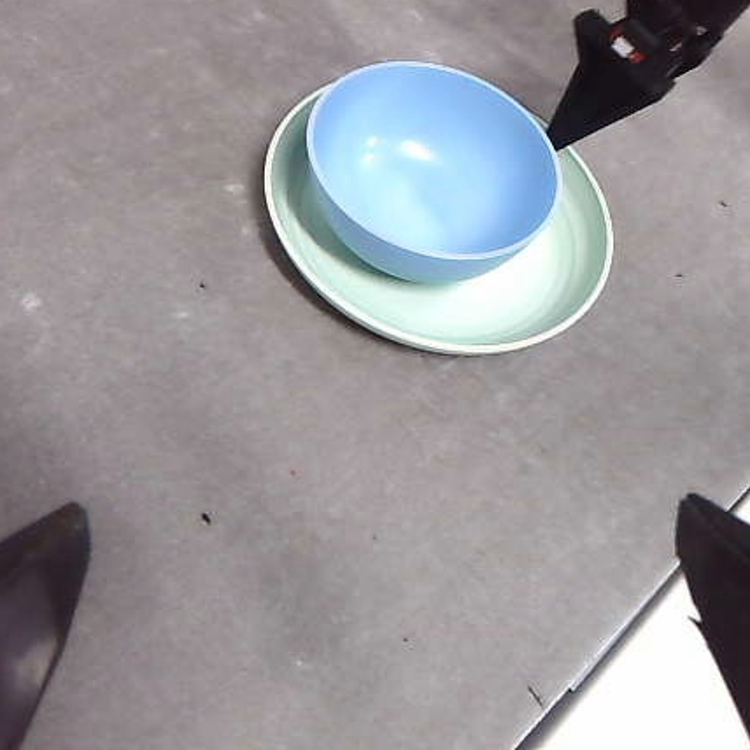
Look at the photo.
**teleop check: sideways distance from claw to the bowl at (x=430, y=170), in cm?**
right: 2.5 centimeters

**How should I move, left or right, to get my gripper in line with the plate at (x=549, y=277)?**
right

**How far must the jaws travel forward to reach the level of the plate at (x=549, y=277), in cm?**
approximately 34.0 centimeters

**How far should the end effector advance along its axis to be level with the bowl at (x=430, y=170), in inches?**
approximately 14.6 inches

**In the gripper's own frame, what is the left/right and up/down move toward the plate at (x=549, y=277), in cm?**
right: 9.4 centimeters; down: 6.2 centimeters

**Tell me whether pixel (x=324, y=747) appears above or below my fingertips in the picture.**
below

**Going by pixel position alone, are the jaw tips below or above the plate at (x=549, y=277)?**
below

